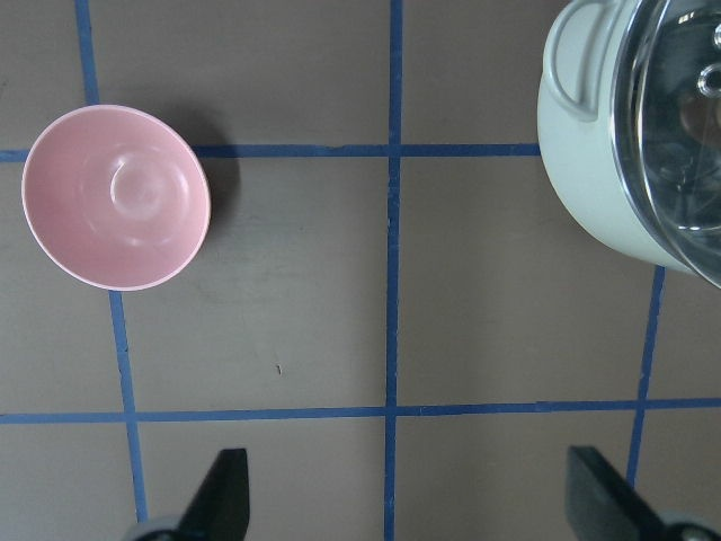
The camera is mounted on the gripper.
Query: Report the depth value at pixel (666, 504). No need to be exact.
Result: roughly 52 cm
Query: Report the depth value at pixel (26, 142). No need to be exact.
Result: roughly 42 cm
Query: Report the depth value at pixel (623, 82). No need to be exact.
Result: roughly 30 cm
Query: Report the depth value at pixel (261, 184). No need to be exact.
Result: roughly 43 cm
Query: Report the depth value at pixel (72, 416). No need to be exact.
Result: roughly 48 cm
Query: Report the depth value at pixel (138, 157). No need to be exact.
Result: roughly 41 cm
